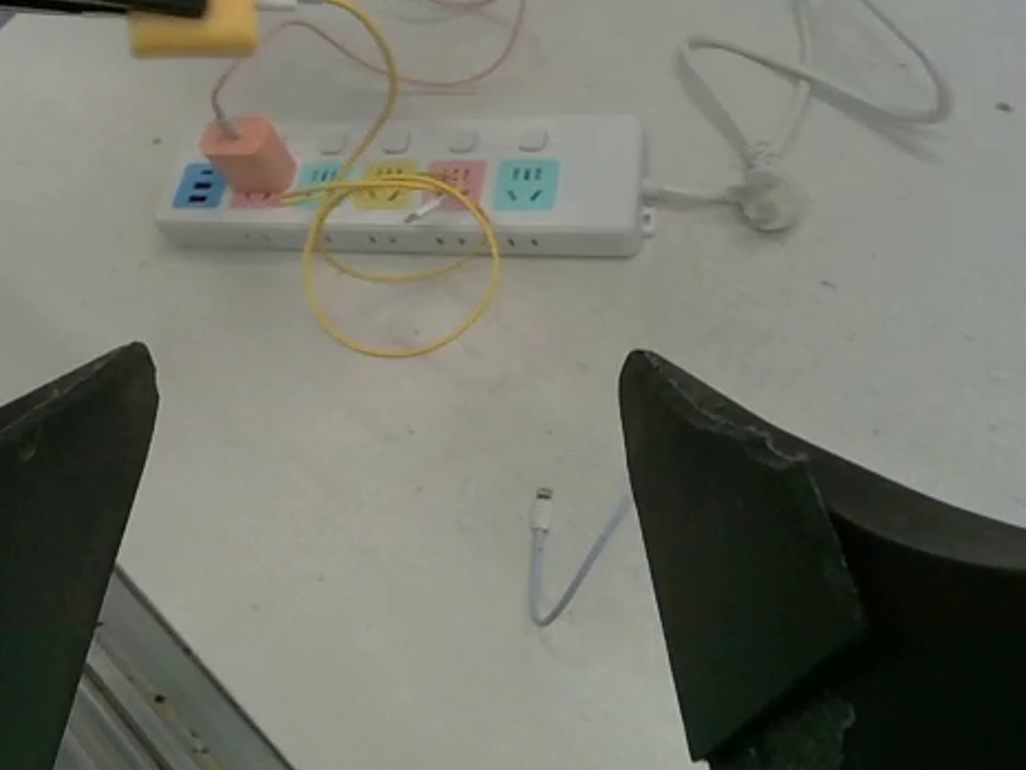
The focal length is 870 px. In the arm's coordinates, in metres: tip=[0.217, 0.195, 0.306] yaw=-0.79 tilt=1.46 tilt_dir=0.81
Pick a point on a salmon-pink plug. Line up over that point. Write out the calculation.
Salmon-pink plug: pixel (246, 146)
Going straight down, the gripper lands at: (600, 650)
Gap right in the picture: about -0.163 m
Gap up in the picture: about 0.263 m
Picture right, in the arm's axes = (cos(yaw), sin(yaw)) = (cos(-0.79), sin(-0.79)) = (0.704, -0.710)
Picture up, in the arm's axes = (-sin(yaw), cos(yaw)) = (0.710, 0.704)
Move = gap right * picture right + gap up * picture up = -0.163 * (0.704, -0.710) + 0.263 * (0.710, 0.704) = (0.072, 0.301) m
Goal = tip + move = (0.217, 0.195) + (0.072, 0.301) = (0.289, 0.496) m
Distance to move = sqrt(0.072^2 + 0.301^2) = 0.309 m
Lined up to begin with (within 0.02 m)? 0.309 >= 0.02, so no
